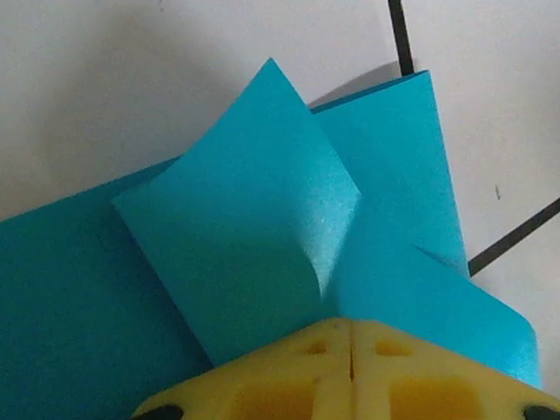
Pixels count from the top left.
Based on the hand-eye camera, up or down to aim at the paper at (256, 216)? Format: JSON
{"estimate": "up"}
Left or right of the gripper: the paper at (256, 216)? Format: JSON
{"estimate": "left"}
